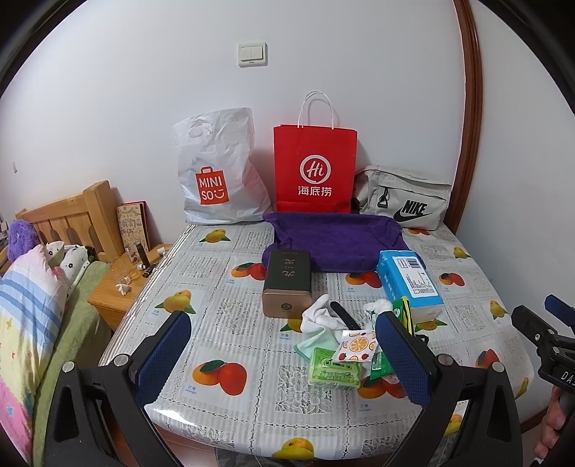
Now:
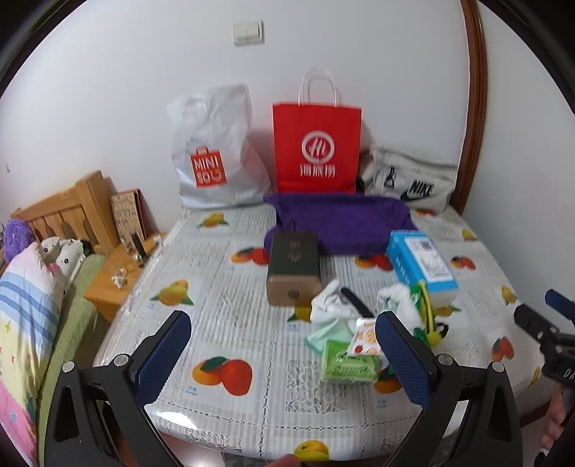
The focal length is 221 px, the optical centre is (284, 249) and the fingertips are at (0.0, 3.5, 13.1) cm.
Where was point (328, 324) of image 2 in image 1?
[316, 334]
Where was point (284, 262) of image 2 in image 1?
[279, 277]
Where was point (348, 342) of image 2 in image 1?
[333, 350]
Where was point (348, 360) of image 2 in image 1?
[332, 366]
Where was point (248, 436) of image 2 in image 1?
[240, 432]
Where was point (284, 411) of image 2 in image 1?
[274, 411]
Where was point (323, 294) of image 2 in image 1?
[313, 307]
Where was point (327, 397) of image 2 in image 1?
[314, 399]
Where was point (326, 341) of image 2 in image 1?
[314, 349]
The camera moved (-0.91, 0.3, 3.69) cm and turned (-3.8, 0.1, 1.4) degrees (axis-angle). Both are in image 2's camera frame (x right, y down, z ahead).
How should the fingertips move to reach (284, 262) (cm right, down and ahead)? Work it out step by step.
In image 1: (279, 277)
Lens distortion: small
Without the rotation = (279, 277) rotated by (3.8, -0.1, -1.4) degrees = (279, 262)
Parallax in x = 279 - 284 = -5 px, too small to triangulate
Depth by eye ≈ 33.8 cm
Right of the camera = (x - centre x) * depth / focal length = (284 - 284) * 33.8 / 221 = 0.0 cm
Down from the camera = (y - centre y) * depth / focal length = (262 - 249) * 33.8 / 221 = 2.0 cm
From the fingertips = (right, down, depth) - fingertips = (0.0, 2.0, 33.8) - (0.0, 3.5, 13.1) = (0.0, -1.5, 20.7) cm
Is that point where the fingertips would close? no
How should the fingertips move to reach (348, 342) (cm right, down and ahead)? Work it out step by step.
In image 1: (333, 350)
Lens distortion: small
Without the rotation = (333, 350) rotated by (3.8, -0.1, -1.4) degrees = (333, 332)
Parallax in x = 333 - 348 = -15 px
Pixels from centre = 333 - 284 = 49 px
Depth = (focal length * move right - pixels from centre * move ahead) / parallax = (221 * (-0.91) - 49 * 3.69) / (-15) = (-201.11 - 180.81) / (-15) = -381.92 / (-15) = 25.5 cm
Right of the camera ≈ 8.1 cm
Down from the camera ≈ 11.7 cm
From the fingertips = (right, down, depth) - fingertips = (8.1, 11.7, 25.5) - (0.0, 3.5, 13.1) = (8.1, 8.2, 12.4) cm
Is that point where the fingertips would close? no
